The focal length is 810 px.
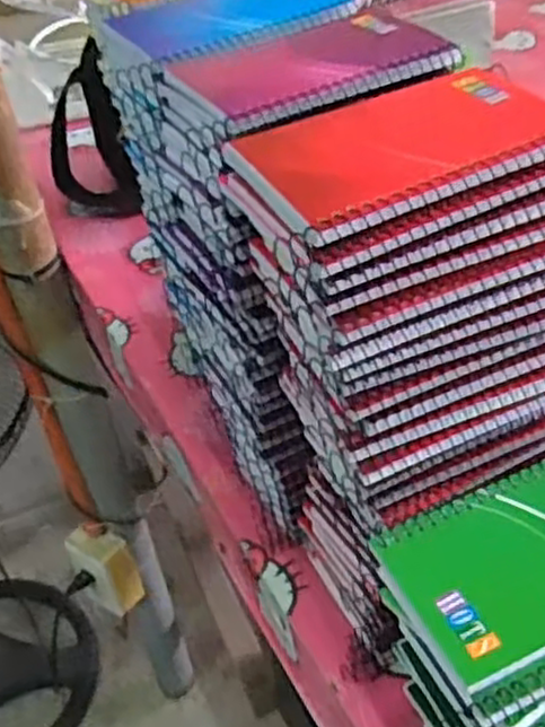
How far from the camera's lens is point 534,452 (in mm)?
410

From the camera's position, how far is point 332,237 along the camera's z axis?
30.1 centimetres

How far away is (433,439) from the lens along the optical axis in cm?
37.8

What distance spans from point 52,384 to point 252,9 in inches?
21.47

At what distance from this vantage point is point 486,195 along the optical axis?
12.81 inches

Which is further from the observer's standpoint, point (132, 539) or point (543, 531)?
point (132, 539)

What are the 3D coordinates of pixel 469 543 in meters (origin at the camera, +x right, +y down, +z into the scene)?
(0.088, 0.080, 0.350)

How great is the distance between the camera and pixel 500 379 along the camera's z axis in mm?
378

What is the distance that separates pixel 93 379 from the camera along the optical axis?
3.099ft

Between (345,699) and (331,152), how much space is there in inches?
11.93

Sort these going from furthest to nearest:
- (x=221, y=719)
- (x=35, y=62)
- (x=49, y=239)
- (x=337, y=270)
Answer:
1. (x=221, y=719)
2. (x=35, y=62)
3. (x=49, y=239)
4. (x=337, y=270)

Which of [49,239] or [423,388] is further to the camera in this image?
[49,239]

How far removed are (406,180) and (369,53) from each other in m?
0.133

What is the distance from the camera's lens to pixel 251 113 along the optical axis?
38.2cm

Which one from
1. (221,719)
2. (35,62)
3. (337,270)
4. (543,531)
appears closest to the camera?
(337,270)

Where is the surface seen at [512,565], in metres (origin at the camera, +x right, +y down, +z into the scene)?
(0.104, 0.087, 0.339)

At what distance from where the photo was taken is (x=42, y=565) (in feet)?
5.409

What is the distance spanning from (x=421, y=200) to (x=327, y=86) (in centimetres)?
11.3

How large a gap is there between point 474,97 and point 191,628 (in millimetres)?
1187

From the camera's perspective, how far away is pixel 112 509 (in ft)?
3.482

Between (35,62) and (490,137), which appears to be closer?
(490,137)

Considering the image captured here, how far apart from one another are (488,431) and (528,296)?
0.069 m

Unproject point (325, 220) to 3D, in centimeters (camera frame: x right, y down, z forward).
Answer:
(2.0, -5.3, 30.3)
